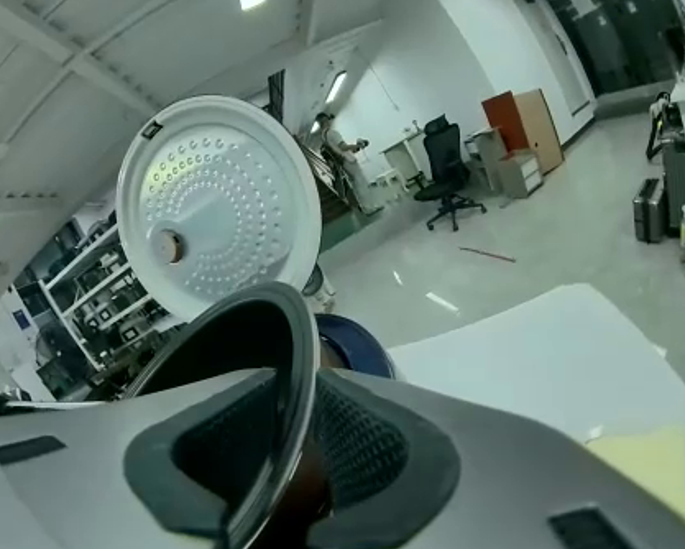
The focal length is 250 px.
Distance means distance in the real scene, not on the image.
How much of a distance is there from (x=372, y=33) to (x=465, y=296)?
12.742 feet

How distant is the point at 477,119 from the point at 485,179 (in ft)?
2.51

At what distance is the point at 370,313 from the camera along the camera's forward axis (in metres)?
2.02

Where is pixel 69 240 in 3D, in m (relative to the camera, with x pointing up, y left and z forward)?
(0.483, 5.025, 2.910)

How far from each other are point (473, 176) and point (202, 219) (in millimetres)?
3246

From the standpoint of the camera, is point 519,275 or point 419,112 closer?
point 519,275

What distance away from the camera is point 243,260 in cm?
25.7

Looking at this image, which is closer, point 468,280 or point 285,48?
point 468,280

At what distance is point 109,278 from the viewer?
2165 millimetres

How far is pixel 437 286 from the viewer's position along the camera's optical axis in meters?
1.87

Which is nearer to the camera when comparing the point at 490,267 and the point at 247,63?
the point at 490,267

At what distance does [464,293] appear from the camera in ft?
5.47

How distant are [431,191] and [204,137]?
2.71m

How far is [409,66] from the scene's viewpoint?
275.4cm

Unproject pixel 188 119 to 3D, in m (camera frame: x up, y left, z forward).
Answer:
(0.162, 0.158, 0.195)

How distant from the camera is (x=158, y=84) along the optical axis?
1.66 meters

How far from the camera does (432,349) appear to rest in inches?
16.38

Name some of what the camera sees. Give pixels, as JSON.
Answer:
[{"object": "pale yellow sheet", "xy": [638, 462]}]
